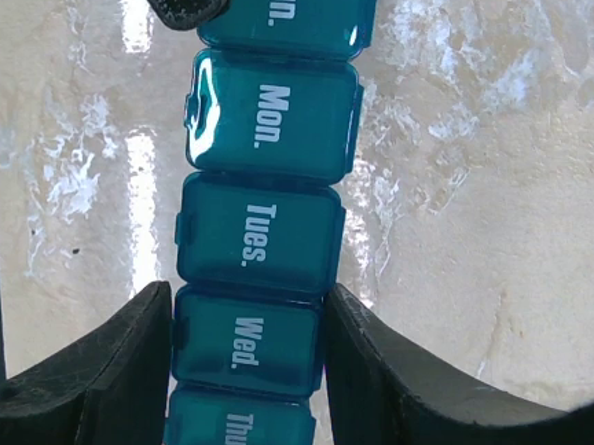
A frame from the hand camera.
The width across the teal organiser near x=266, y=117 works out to 3 cm.
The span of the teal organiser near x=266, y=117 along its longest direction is 4 cm.
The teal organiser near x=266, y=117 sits 12 cm from the camera.
